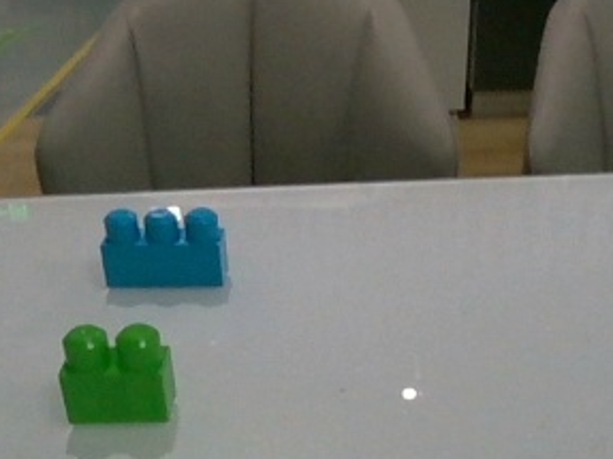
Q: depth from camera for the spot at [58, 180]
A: 1.017 m
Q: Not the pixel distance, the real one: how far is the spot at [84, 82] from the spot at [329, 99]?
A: 0.296 m
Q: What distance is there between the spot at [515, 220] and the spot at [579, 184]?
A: 0.112 m
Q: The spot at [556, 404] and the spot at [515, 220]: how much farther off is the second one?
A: 0.272 m
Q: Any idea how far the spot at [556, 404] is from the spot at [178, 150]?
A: 0.676 m
